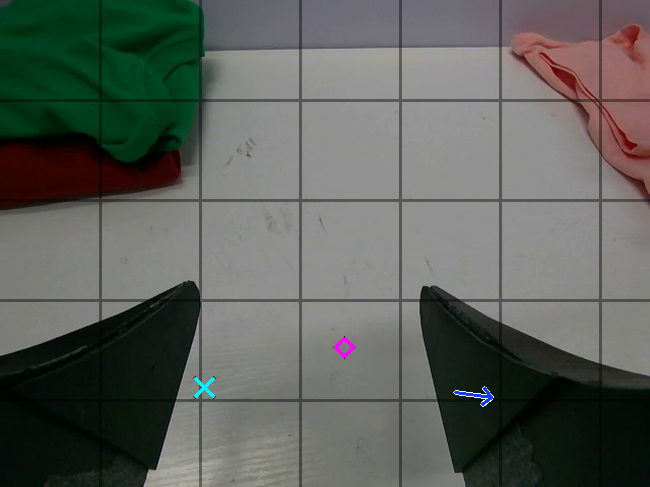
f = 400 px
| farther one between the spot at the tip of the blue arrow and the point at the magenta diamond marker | point at the magenta diamond marker |
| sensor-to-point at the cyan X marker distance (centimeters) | 22.5 |
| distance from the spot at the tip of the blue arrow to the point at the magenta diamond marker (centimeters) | 16.2 |
